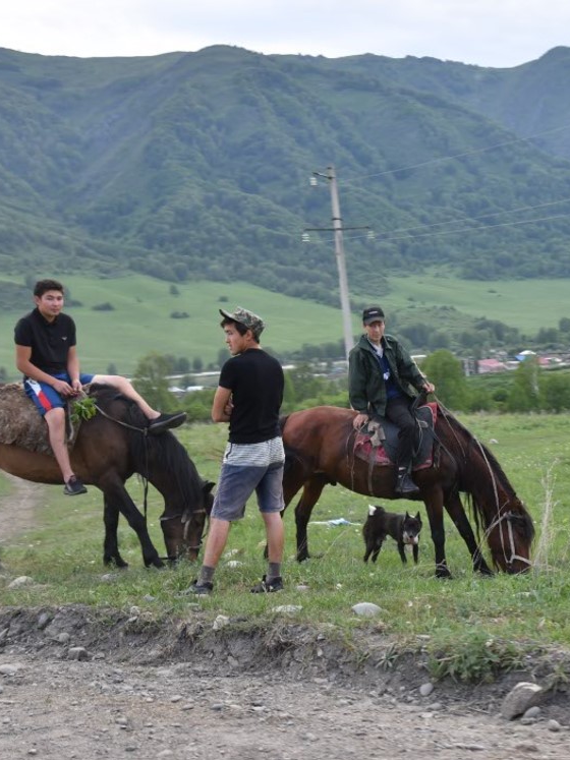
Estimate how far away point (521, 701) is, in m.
6.820
